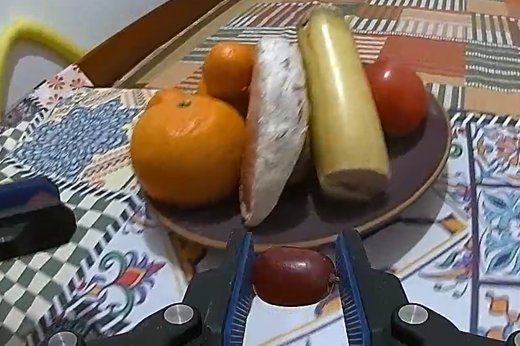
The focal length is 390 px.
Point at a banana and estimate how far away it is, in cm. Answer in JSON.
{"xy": [344, 104], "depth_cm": 18.6}
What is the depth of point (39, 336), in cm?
15.9
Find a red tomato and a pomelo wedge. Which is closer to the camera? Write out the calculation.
Red tomato: pixel (396, 96), depth: about 21.4 cm
Pomelo wedge: pixel (276, 135), depth: about 17.1 cm
Compare the depths: 17.1 < 21.4
Closer to the camera: pomelo wedge
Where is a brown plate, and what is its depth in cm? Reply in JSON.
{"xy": [420, 172], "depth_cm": 19.5}
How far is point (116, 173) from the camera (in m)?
0.272
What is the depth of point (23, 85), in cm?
115.7
